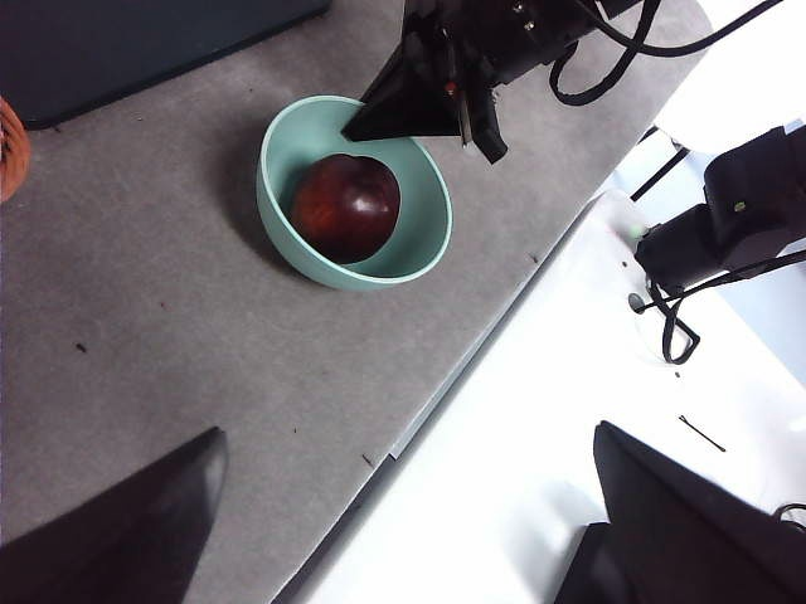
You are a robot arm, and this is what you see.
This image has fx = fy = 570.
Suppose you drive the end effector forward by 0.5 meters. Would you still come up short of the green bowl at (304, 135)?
No.
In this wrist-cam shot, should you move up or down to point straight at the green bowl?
Go up.
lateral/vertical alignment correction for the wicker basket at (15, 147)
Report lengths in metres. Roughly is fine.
0.16 meters to the left and 0.05 meters up in the gripper frame.
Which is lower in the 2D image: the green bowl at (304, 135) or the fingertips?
The fingertips are lower in the 2D image.
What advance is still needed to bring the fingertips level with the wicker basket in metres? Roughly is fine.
0.14 meters forward.
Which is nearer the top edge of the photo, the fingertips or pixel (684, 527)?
The fingertips are nearer the top of the photo than pixel (684, 527).
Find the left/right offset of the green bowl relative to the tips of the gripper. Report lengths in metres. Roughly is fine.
0.07 meters to the left, roughly.
